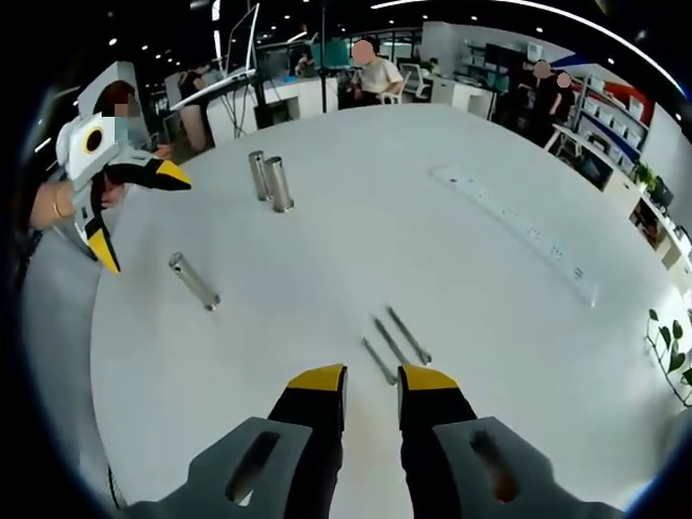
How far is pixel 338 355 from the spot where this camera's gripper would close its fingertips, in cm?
3.3

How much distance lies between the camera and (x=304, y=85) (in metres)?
1.434

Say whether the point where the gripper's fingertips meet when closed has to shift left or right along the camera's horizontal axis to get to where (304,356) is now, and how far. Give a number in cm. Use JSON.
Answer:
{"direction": "left", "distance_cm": 4.4}

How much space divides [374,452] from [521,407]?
4.56 inches

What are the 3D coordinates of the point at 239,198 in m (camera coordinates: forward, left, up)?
(0.279, 0.168, 0.091)

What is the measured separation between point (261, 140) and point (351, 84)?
1.979 meters

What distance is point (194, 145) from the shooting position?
232.8 centimetres

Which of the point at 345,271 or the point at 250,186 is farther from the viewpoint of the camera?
the point at 250,186

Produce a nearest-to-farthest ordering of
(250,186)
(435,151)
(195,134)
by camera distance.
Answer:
(250,186)
(435,151)
(195,134)

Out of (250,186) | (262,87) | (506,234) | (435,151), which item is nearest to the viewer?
(506,234)

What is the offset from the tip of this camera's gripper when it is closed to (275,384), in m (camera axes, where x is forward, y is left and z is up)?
(0.011, 0.063, -0.023)

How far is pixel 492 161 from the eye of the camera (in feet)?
1.220

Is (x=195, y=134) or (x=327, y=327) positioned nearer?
(x=327, y=327)

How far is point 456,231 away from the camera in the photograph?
234mm

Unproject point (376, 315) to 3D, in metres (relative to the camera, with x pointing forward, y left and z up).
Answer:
(0.173, -0.013, -0.040)

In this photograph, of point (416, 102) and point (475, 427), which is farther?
point (416, 102)

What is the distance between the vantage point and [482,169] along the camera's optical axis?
1.122ft

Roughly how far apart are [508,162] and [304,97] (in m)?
1.829

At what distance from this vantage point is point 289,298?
0.182 m

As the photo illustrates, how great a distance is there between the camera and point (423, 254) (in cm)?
21.2

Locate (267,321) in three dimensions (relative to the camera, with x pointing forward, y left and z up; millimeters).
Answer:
(168, 73, -46)

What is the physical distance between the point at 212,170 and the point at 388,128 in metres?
0.391

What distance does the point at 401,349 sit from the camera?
15.5 centimetres

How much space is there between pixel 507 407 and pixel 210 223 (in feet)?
1.201

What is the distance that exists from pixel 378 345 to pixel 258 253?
0.476 ft

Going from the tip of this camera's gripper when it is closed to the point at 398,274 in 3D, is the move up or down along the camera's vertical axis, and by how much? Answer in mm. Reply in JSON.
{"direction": "up", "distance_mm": 53}

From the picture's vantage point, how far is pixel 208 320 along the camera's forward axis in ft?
0.539
